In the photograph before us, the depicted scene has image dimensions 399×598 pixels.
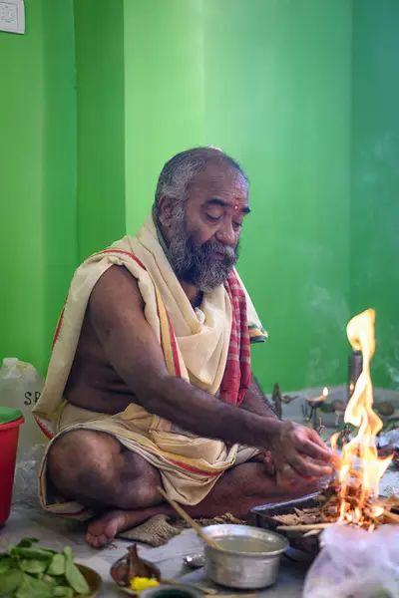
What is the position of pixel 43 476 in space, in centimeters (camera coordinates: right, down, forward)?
(-66, 75, 320)

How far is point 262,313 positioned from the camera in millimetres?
5742

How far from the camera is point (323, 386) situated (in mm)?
6191

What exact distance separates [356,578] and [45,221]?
302 centimetres

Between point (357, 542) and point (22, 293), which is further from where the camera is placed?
point (22, 293)

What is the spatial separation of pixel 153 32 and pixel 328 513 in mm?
3038

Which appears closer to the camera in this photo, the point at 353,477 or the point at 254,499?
the point at 353,477

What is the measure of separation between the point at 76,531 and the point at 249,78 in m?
3.47

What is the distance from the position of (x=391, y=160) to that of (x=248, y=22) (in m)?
1.64

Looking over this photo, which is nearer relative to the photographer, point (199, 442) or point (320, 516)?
point (320, 516)

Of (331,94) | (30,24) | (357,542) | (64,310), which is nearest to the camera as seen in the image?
(357,542)

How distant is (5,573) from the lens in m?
2.46

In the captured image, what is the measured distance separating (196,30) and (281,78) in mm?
1179

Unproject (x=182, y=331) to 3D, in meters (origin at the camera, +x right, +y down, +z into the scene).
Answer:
(-0.08, 0.15, 3.46)

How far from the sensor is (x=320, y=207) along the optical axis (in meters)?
6.09

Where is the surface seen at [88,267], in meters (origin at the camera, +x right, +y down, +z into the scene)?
(-0.48, -0.14, 3.32)

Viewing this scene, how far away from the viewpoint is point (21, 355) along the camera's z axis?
181 inches

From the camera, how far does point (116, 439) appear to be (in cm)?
320

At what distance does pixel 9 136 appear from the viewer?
4461 mm

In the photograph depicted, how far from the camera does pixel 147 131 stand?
14.8 ft

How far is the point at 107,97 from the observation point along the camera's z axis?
4539 millimetres

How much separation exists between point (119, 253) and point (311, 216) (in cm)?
296

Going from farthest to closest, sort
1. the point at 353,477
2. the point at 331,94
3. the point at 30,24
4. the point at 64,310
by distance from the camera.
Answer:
1. the point at 331,94
2. the point at 30,24
3. the point at 64,310
4. the point at 353,477
